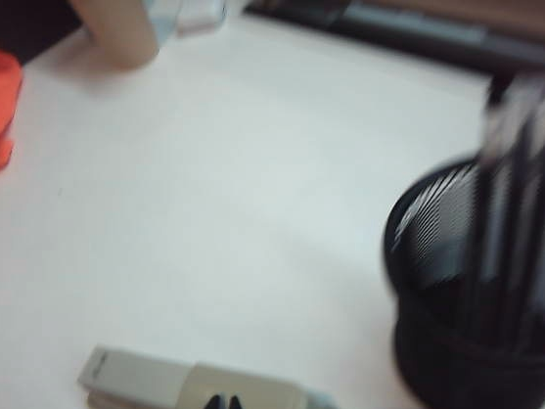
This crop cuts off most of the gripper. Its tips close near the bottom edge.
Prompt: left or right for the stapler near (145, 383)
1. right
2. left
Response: 2

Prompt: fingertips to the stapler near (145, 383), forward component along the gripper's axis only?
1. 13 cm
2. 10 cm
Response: 2

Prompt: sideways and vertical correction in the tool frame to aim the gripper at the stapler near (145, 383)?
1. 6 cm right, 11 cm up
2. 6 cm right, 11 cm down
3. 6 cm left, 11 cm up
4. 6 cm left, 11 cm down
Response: 4

